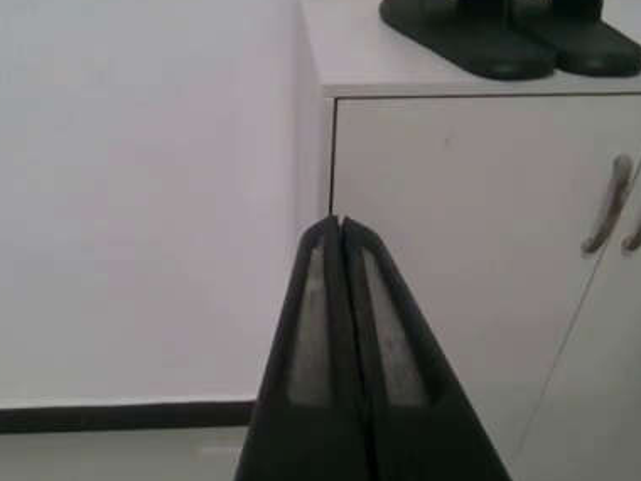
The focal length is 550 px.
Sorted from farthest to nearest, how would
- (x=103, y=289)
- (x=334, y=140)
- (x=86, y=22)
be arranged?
1. (x=103, y=289)
2. (x=86, y=22)
3. (x=334, y=140)

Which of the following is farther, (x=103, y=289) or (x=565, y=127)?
(x=103, y=289)

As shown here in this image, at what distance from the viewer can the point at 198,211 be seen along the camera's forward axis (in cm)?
65.5

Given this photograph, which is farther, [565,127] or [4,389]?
[4,389]

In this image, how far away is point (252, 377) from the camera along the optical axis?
2.652ft

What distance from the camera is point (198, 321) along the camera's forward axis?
75.1 centimetres

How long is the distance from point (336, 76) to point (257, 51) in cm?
25.5

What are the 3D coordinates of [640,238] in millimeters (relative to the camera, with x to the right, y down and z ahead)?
(240, -1, 424)

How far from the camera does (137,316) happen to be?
733 mm

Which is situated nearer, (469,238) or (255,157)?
(469,238)

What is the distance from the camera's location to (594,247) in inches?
16.70

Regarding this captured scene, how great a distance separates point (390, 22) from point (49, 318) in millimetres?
574

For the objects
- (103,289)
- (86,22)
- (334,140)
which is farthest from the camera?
(103,289)

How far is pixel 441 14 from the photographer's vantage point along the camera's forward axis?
41.4 centimetres

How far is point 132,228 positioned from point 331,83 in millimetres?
412

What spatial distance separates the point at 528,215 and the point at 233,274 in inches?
16.03

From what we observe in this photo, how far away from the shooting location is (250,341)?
782 mm

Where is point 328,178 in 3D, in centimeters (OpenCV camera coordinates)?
(0.4, -4.1, 36.3)

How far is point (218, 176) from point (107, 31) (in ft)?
0.614

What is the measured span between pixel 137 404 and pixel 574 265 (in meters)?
0.656

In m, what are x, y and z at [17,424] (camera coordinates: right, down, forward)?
(-0.467, 0.283, 0.814)

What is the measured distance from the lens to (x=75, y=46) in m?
0.540

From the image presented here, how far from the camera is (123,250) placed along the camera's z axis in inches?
26.55
